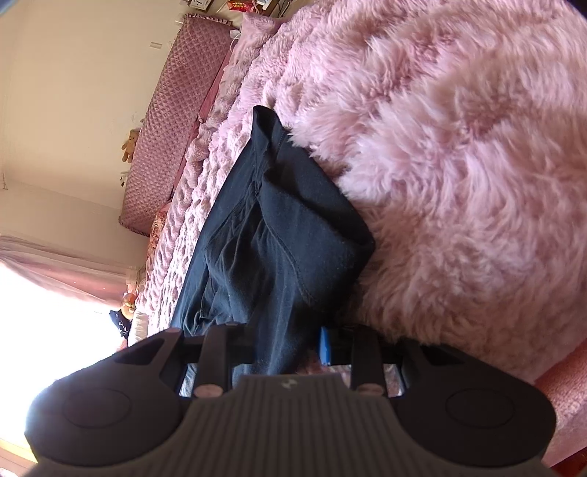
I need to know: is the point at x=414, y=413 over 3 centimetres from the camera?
yes
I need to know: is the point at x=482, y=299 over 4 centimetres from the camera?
yes
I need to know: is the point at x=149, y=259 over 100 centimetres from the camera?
yes
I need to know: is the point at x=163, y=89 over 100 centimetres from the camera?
yes
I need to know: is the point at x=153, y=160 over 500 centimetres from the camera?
no
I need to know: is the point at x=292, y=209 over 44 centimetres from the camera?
no
